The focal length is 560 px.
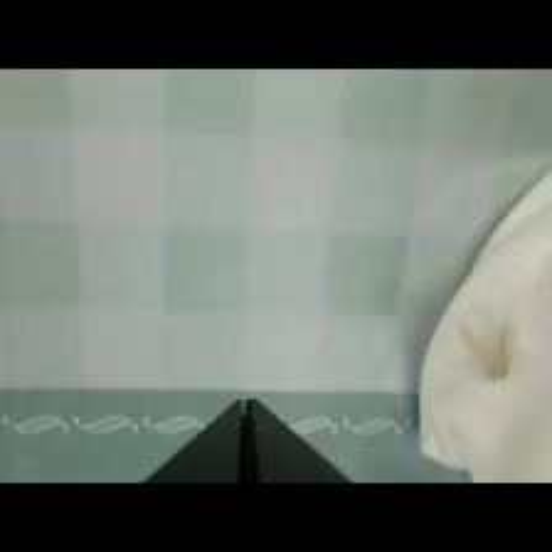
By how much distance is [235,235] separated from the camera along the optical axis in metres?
0.280

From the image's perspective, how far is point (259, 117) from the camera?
0.867 ft

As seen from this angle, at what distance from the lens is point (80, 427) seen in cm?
30.3

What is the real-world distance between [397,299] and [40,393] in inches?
7.64

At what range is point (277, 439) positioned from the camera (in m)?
0.157

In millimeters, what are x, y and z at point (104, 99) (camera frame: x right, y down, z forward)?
(-61, -93, 254)

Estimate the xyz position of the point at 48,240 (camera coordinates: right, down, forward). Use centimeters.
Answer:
(-9.2, -3.2, 27.1)

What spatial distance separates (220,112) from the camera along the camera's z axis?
0.262 m

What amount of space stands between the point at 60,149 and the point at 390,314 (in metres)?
0.184

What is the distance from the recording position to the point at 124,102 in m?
0.255

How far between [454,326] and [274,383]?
9.8 cm

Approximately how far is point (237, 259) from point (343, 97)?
0.092 meters

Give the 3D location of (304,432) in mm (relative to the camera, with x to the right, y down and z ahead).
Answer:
(36, 71, 317)

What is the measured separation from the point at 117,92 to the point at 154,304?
0.333ft

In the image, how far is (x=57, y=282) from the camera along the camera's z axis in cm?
27.8

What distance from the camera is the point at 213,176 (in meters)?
0.269

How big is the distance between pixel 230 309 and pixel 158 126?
9.6 cm

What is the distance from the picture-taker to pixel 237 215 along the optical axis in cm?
27.7
